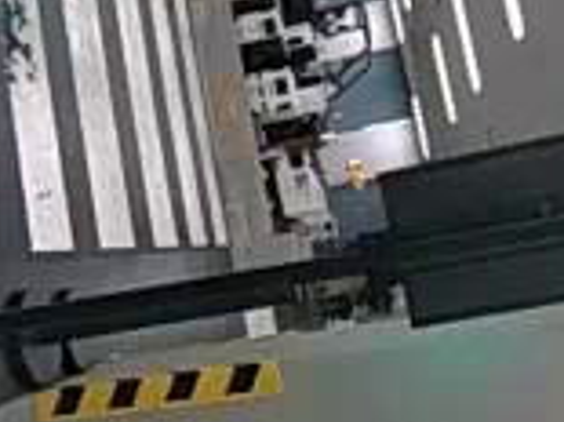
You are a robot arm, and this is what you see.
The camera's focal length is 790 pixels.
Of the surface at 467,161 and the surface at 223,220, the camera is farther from the surface at 223,220.
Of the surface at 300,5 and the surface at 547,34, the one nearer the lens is the surface at 547,34.
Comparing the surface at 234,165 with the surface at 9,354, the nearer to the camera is the surface at 9,354.
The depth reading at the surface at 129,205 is 3.97 m.
